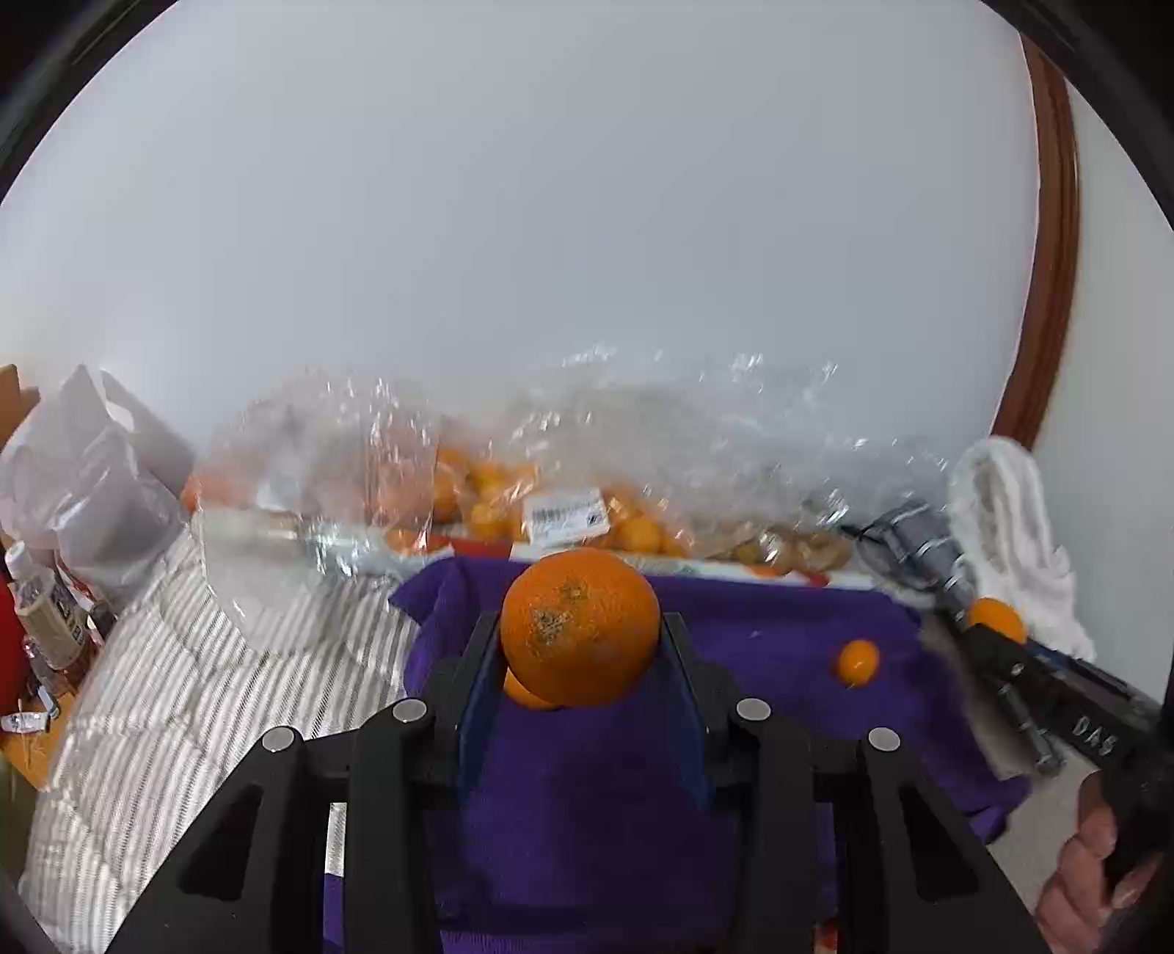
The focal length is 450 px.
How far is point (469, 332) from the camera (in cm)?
34.2
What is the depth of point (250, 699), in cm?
18.0
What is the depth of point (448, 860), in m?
0.139
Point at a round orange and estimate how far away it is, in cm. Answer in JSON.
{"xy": [580, 624], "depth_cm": 9.9}
